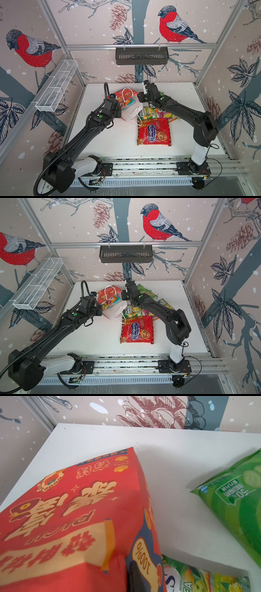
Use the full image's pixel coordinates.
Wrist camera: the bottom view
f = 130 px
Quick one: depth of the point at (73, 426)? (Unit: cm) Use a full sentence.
From the lens, the point at (73, 426) is about 51.5 cm away.

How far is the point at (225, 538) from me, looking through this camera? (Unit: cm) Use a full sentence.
The point at (225, 538) appears at a camera distance of 24.9 cm.

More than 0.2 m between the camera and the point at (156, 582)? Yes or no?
no

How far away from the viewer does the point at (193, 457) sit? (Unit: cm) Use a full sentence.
Measured from the camera, the point at (193, 457) is 33.2 cm away.

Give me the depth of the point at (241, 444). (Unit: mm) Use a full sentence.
Looking through the camera, the point at (241, 444) is about 316 mm away.

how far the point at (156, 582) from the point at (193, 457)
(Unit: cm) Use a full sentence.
The real-world distance between the point at (156, 582) and the point at (193, 457) is approximately 30.4 cm.

